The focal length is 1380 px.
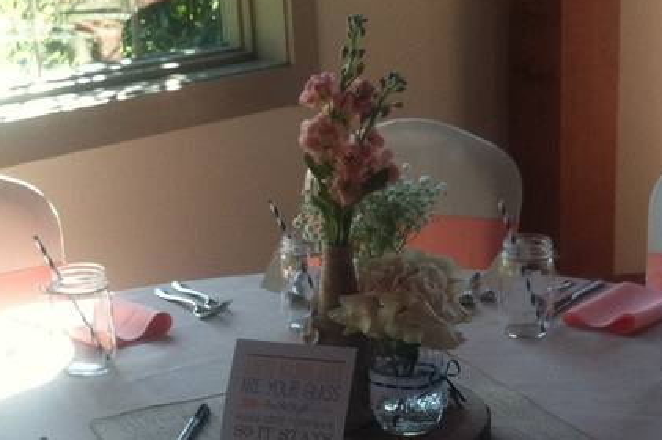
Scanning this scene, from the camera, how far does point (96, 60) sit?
345 cm

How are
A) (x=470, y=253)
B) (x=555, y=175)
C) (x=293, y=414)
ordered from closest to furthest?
(x=293, y=414), (x=470, y=253), (x=555, y=175)

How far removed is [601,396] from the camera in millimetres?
1753

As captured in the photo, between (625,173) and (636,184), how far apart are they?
55 mm

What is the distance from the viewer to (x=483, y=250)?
271cm

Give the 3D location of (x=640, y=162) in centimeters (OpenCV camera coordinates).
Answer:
(98, -18, 434)

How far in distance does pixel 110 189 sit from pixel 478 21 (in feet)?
4.39

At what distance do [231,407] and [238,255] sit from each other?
90.0 inches

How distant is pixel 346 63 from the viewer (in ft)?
5.12

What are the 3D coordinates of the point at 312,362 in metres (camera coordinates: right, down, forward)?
(-0.02, 0.14, 1.37)

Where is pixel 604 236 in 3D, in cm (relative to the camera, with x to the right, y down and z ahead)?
(82, 5, 408)

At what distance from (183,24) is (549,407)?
2.11 metres

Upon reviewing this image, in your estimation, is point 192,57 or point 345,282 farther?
point 192,57

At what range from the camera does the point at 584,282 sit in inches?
86.8

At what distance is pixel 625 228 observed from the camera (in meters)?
4.36

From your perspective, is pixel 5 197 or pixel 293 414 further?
pixel 5 197

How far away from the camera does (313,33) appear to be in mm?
3704

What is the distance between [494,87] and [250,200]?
0.98 metres

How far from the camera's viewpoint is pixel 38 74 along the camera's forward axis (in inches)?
132

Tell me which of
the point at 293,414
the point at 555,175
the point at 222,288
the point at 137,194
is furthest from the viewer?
the point at 555,175

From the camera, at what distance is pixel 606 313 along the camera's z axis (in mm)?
2034

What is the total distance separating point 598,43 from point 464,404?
2.50m
